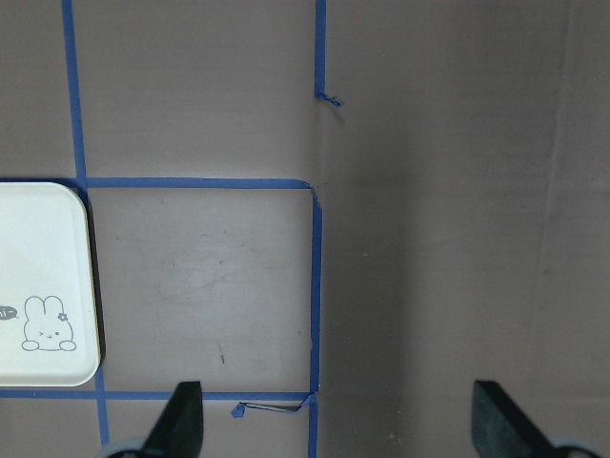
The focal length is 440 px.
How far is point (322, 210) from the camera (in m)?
0.457
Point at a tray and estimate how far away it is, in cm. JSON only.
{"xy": [48, 287], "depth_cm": 47.1}
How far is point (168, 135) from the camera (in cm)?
44.1
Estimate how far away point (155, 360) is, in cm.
49.0
